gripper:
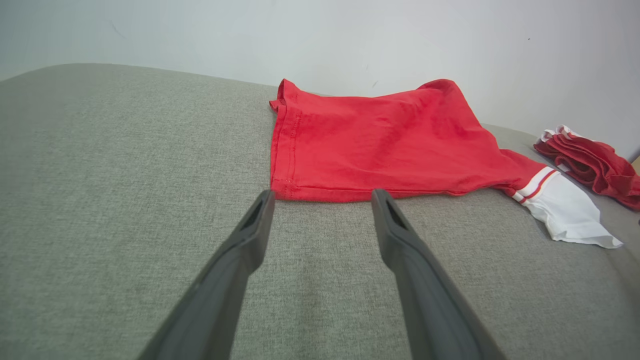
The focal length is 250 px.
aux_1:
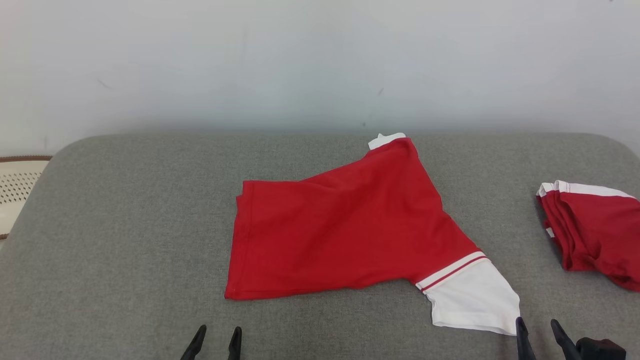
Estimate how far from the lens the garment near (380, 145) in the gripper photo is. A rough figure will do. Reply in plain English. Maybe 27 centimeters.
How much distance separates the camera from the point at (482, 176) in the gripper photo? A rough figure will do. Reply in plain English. Maybe 27 centimeters.
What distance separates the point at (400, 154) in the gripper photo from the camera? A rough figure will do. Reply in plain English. Somewhere near 28 centimeters.
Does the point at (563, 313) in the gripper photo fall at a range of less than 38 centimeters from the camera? Yes
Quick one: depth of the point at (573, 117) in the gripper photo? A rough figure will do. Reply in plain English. Depth: 75 centimeters.
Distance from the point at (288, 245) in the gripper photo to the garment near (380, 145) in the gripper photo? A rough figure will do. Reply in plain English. Roughly 16 centimeters.
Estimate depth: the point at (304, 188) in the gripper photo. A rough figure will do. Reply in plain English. It's 19 centimeters away.
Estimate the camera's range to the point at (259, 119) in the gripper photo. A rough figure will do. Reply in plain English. It's 28 centimeters away.
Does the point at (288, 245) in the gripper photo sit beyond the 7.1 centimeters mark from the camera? Yes
